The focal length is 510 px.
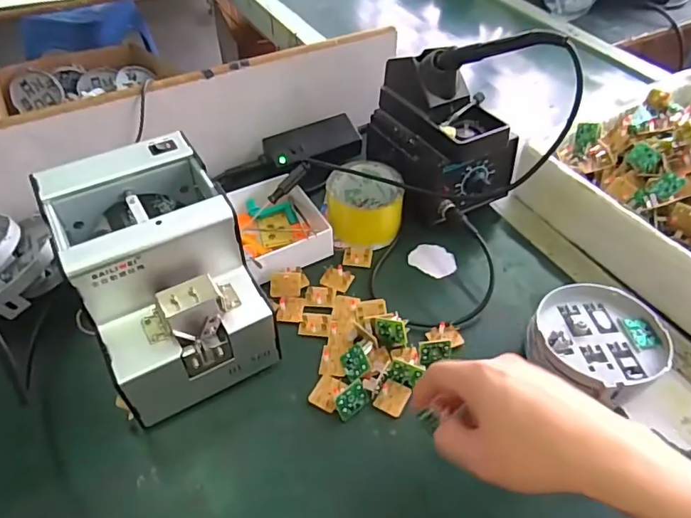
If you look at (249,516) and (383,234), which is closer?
(249,516)

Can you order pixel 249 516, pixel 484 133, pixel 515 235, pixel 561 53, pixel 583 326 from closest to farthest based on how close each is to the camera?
1. pixel 249 516
2. pixel 583 326
3. pixel 484 133
4. pixel 515 235
5. pixel 561 53

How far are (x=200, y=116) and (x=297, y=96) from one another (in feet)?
0.396

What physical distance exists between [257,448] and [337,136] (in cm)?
38.9

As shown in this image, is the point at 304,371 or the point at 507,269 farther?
the point at 507,269

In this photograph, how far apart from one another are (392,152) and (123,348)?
35.2 centimetres

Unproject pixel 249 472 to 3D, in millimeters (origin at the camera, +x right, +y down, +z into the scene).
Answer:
(-76, 169, 404)

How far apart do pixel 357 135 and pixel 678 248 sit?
0.374 meters

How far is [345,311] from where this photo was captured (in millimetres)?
498

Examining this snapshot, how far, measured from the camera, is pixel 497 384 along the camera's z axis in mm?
314

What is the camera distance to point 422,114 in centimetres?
54.1

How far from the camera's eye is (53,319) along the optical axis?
45.6cm

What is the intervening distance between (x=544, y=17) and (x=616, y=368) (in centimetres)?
88.6

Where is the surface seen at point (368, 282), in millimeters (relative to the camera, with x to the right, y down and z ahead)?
(25, 25, 531)

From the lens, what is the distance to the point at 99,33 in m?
1.871

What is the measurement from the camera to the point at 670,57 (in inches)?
40.64

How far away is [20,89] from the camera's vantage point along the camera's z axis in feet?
3.893

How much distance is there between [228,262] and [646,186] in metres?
0.423

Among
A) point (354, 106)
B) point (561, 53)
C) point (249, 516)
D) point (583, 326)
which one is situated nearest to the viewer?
point (249, 516)

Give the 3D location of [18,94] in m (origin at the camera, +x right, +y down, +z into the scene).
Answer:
(-0.751, -0.379, 1.189)

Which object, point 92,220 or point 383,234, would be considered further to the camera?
point 383,234

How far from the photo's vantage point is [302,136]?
64.7cm

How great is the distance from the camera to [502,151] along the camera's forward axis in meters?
0.549
